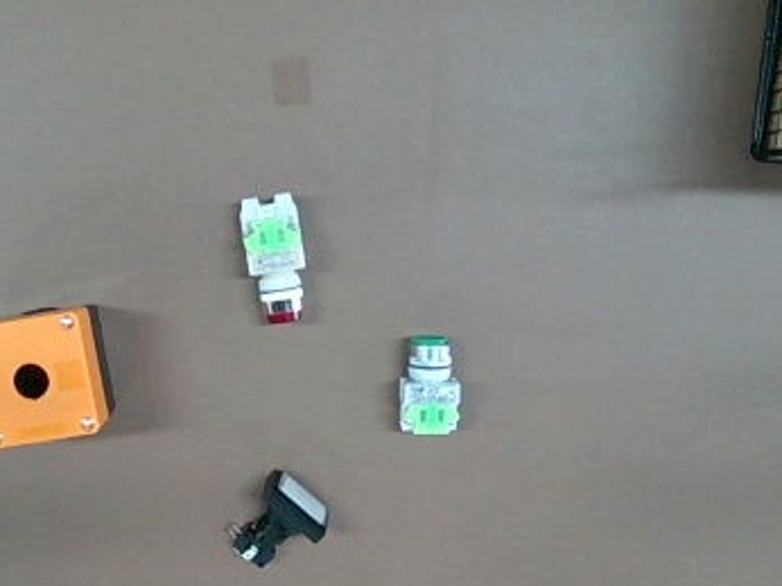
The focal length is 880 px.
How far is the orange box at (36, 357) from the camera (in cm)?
53.9
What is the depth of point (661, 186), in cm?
58.9
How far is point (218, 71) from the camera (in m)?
0.57
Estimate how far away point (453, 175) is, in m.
0.58
